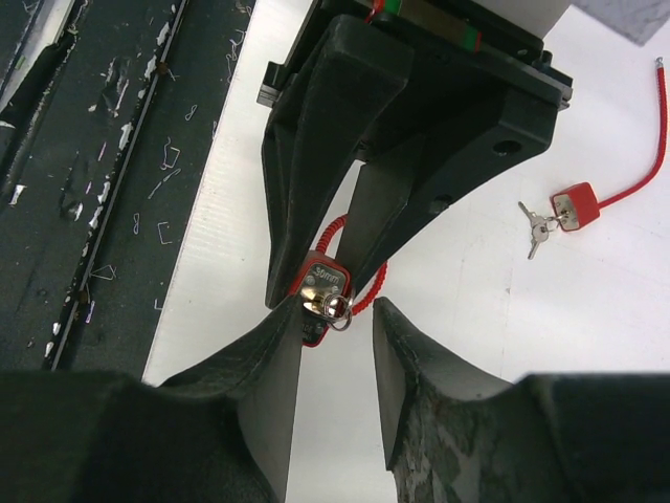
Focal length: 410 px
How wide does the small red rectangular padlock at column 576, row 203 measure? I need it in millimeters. 35 mm
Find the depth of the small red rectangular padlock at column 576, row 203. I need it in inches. 13.1 in
